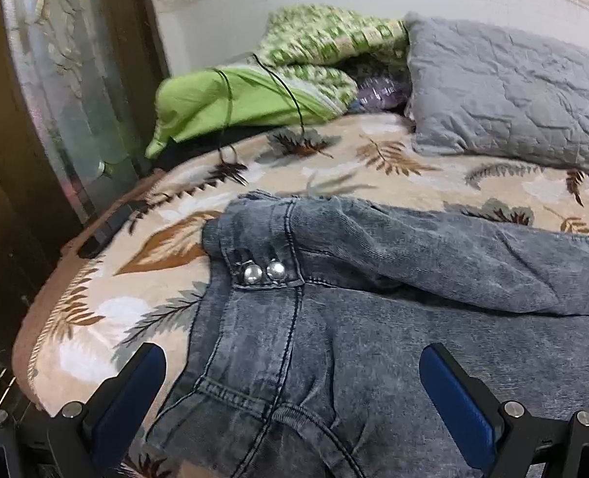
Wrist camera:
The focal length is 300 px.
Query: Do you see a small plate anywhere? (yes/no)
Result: no
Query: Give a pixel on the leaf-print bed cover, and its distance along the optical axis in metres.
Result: x=106, y=315, 0.276m
